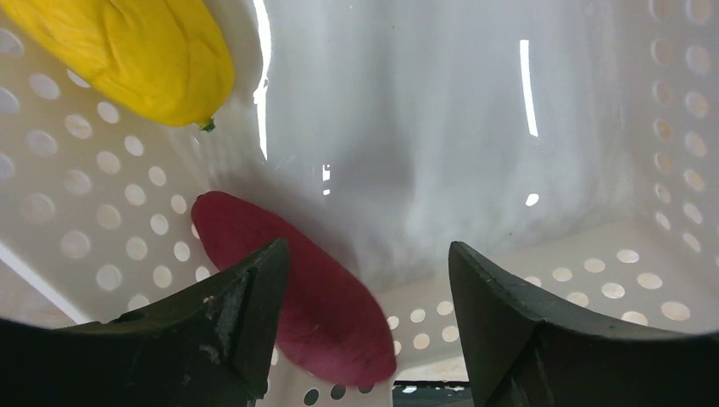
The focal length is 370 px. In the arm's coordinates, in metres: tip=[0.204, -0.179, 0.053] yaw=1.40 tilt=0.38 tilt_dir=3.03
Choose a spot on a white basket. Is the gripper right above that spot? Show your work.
White basket: pixel (430, 152)
Where the gripper would land: (367, 205)
Error right in the picture ~ 0.030 m
Error up in the picture ~ 0.028 m
Picture right, in the arm's axes = (cos(yaw), sin(yaw)) = (cos(1.40), sin(1.40)) = (0.170, 0.985)
Picture up, in the arm's axes = (-sin(yaw), cos(yaw)) = (-0.985, 0.170)
Move = error right * picture right + error up * picture up = 0.030 * (0.170, 0.985) + 0.028 * (-0.985, 0.170) = (-0.022, 0.034) m
Goal = tip + move = (0.204, -0.179) + (-0.022, 0.034) = (0.182, -0.145) m
Length of the move = sqrt((-0.022)**2 + 0.034**2) = 0.040 m
Lined up (within 0.02 m)? 0.040 >= 0.02, so no
